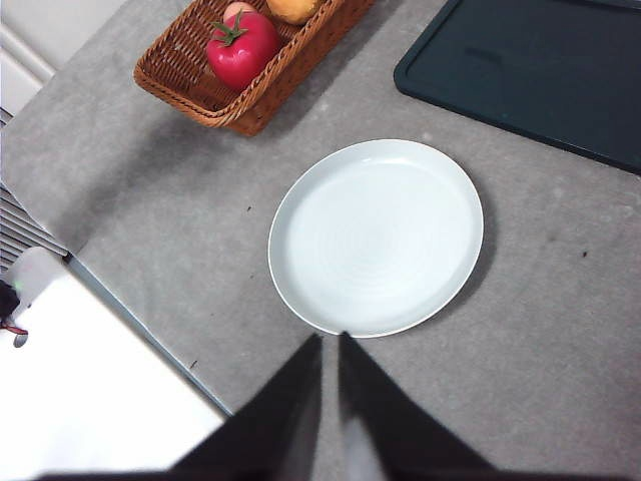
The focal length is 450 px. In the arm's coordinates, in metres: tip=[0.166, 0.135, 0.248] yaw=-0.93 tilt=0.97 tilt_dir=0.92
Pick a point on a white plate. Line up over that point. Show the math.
White plate: at (376, 235)
Going straight down, the gripper lands at: (451, 447)
Gap right in the picture ≈ -0.041 m
Gap up in the picture ≈ 0.167 m
Picture right, in the arm's axes = (cos(yaw), sin(yaw)) = (cos(-0.93), sin(-0.93)) = (0.598, -0.802)
Picture up, in the arm's axes = (-sin(yaw), cos(yaw)) = (0.802, 0.598)
Move = gap right * picture right + gap up * picture up = -0.041 * (0.598, -0.802) + 0.167 * (0.802, 0.598) = (0.109, 0.133) m
Goal = tip + move = (0.166, 0.135) + (0.109, 0.133) = (0.275, 0.268) m
Length of the move = sqrt(0.109^2 + 0.133^2) = 0.172 m
Lined up before the move (within 0.02 m)? 0.172 >= 0.02, so no
